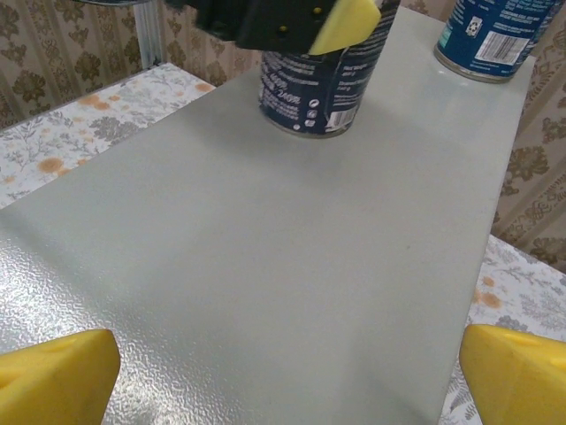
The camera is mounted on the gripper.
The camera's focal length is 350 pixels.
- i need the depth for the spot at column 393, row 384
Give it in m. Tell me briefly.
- The spot at column 393, row 384 is at a depth of 0.136 meters.
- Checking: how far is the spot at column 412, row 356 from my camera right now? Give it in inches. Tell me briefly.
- From the viewpoint of this photo, the spot at column 412, row 356 is 5.7 inches away.
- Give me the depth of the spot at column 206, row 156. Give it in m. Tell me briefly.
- In this image, the depth of the spot at column 206, row 156 is roughly 0.207 meters.
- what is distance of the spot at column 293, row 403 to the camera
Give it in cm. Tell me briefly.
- Looking through the camera, the spot at column 293, row 403 is about 12.7 centimeters away.
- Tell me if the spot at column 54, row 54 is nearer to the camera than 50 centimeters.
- no
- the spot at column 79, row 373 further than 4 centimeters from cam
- yes
